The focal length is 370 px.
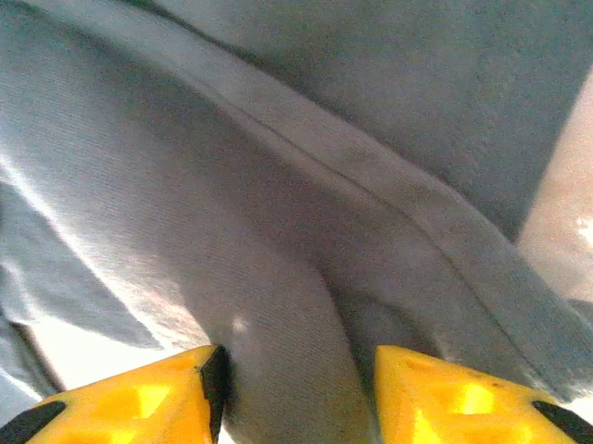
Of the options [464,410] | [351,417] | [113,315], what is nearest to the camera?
[464,410]

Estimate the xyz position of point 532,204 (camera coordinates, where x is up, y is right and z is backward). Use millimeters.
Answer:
(5, 60, -92)

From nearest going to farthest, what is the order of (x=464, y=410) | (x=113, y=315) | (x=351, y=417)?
(x=464, y=410) < (x=351, y=417) < (x=113, y=315)

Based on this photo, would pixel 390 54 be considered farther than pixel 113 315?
No

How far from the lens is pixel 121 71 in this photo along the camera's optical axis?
102 millimetres

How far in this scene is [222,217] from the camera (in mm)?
102

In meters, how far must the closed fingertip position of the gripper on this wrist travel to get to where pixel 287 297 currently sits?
0.017

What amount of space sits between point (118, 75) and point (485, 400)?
118 mm

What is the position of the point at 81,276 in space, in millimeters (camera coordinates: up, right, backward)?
(-21, -90, -151)

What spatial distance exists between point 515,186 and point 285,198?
6.0cm

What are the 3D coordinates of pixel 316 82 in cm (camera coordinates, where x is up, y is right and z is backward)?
(3.9, 0.5, -9.9)

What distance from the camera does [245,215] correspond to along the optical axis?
10.4 centimetres

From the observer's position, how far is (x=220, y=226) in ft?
0.332

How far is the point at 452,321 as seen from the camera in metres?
0.100

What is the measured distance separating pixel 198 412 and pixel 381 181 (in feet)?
0.230

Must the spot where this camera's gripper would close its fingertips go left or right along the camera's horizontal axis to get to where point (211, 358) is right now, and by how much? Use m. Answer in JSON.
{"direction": "left", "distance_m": 0.020}

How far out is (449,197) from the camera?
9.5cm

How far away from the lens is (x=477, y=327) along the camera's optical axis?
9.9 centimetres

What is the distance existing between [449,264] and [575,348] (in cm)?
3.7

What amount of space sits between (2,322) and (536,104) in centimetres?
24.7

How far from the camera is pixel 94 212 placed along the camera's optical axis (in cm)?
10.0

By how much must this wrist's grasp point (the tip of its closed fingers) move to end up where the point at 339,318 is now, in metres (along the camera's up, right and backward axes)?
(0.009, 0.011, -0.009)

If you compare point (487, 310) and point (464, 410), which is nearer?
point (464, 410)

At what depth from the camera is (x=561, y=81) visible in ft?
0.268

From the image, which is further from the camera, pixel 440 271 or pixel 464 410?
pixel 440 271

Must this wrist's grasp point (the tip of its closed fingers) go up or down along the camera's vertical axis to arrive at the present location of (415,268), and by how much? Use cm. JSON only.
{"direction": "up", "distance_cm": 2.3}
